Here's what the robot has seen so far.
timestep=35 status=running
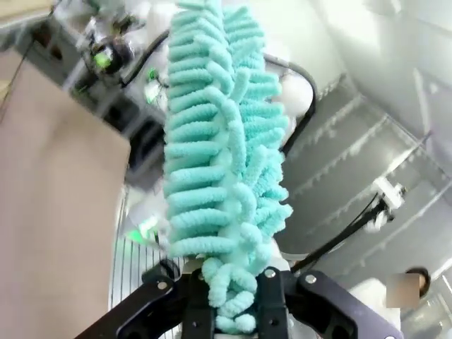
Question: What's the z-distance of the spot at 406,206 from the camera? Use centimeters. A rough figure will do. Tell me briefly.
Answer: Around 211 cm.

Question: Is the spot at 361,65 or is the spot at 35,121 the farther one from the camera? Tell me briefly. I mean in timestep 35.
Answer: The spot at 361,65 sits farther back.

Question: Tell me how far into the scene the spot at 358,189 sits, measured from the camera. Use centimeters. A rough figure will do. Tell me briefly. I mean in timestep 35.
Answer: Somewhere near 258 cm.

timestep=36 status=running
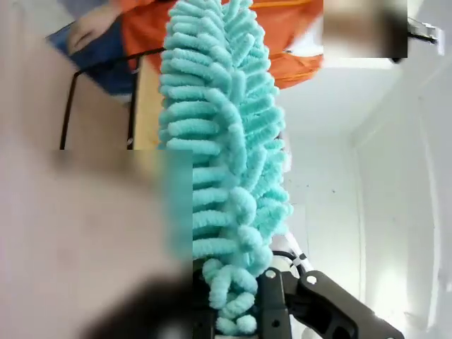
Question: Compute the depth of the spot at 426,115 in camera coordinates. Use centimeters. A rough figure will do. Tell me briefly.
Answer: I'd estimate 151 cm.

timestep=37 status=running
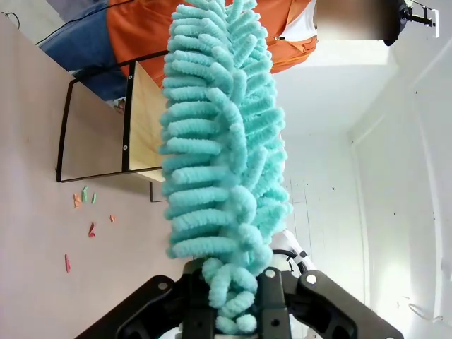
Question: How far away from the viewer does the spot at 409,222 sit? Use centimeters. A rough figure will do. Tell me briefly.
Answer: I'd estimate 186 cm.

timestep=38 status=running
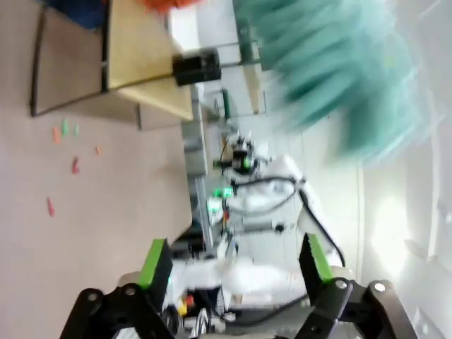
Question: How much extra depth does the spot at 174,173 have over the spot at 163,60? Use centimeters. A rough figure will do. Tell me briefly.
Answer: The gap is 53 cm.

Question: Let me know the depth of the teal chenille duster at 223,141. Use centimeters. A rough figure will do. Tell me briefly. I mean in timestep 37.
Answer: It's about 11 cm away.

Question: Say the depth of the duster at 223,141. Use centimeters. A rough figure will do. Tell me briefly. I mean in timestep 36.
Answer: Approximately 10 cm.

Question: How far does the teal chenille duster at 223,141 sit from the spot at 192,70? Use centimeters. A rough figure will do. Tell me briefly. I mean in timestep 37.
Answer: About 4 cm.

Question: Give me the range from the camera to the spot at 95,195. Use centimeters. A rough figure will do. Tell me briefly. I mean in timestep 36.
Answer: Estimated at 48 cm.

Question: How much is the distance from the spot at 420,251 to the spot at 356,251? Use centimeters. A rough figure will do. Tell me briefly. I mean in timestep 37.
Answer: Approximately 110 cm.

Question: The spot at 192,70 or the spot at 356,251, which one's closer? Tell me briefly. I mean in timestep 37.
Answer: That would be the spot at 192,70.

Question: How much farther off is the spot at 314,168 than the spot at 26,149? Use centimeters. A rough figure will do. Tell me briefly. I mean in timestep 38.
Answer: 260 cm farther.

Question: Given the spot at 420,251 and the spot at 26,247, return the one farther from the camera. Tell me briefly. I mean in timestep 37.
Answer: The spot at 420,251, it's more distant.

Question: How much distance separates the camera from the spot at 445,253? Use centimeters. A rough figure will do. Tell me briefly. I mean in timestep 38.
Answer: Roughly 139 cm from the viewpoint.

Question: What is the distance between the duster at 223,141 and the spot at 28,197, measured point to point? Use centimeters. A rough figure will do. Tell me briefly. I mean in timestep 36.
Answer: It comes to 36 cm.

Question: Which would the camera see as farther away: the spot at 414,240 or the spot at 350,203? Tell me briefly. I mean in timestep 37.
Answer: The spot at 350,203, by depth.

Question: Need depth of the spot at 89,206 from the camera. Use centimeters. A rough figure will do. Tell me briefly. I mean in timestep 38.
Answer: The depth is 44 cm.

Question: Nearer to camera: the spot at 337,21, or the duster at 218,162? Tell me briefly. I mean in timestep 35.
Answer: I'd say the duster at 218,162.

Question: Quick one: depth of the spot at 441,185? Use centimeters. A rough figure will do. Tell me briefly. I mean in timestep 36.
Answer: 142 cm, roughly.

